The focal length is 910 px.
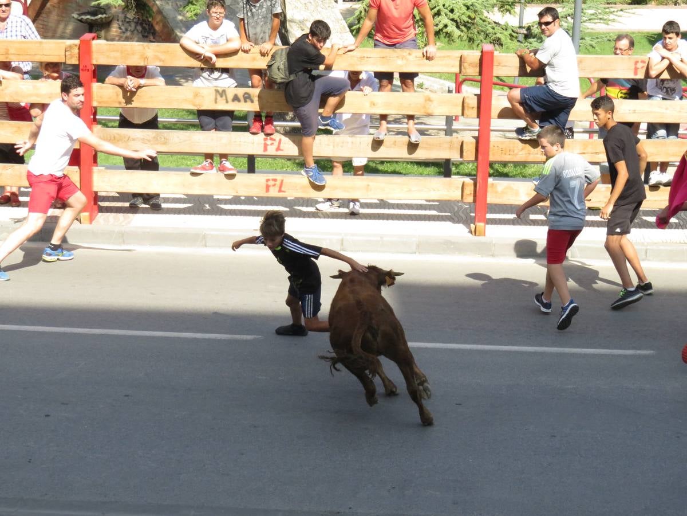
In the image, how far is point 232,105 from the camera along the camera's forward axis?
10.7 meters

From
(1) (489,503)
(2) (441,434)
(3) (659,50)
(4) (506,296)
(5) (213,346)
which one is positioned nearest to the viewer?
(1) (489,503)

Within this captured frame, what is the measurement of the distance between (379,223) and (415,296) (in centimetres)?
256

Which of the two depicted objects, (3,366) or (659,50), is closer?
(3,366)

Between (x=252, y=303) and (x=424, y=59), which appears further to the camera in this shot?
(x=424, y=59)

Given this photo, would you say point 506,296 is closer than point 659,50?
Yes

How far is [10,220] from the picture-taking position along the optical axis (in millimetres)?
10562

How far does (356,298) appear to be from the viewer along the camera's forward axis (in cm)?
572

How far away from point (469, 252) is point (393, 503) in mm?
5820

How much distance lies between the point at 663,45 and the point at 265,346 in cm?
635

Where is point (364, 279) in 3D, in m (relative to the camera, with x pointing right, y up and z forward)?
(0.14, -0.14, 6.06)

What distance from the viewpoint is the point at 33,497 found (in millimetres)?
4719

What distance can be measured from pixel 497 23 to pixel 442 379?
42.6 ft

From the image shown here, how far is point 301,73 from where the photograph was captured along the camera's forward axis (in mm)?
10055

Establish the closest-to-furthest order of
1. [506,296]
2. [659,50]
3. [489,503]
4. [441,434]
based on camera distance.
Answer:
[489,503], [441,434], [506,296], [659,50]

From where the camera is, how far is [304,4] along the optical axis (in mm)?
17297

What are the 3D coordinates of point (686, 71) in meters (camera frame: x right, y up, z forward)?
(3.84, 2.08, 10.21)

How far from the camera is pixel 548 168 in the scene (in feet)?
25.4

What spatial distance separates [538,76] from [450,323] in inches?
154

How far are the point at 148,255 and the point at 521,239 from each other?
13.6 feet

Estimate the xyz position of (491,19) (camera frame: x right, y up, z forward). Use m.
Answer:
(2.97, 4.77, 18.28)

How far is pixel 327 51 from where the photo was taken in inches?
416

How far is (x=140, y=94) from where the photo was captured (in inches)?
423
